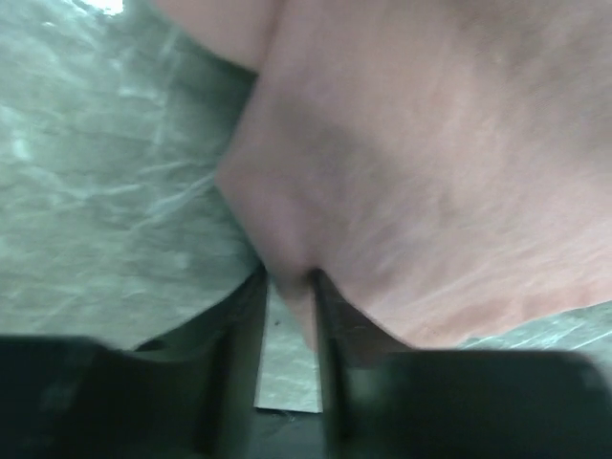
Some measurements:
The z-distance from the camera to the spot at pixel x=401, y=228 is 5.7 in.
The z-distance from the camera to the spot at pixel x=511, y=34 is 4.1 in.
From where the picture was taken, the spot at pixel x=363, y=151 is about 4.6 in away.
The depth at the spot at pixel x=384, y=260 is 6.1 in.
Of the spot at pixel x=68, y=148 and the spot at pixel x=418, y=181, the one with the larger depth is the spot at pixel x=418, y=181.
The real-world distance between the spot at pixel x=384, y=260 and the spot at pixel x=68, y=148 is approximately 4.6 in.
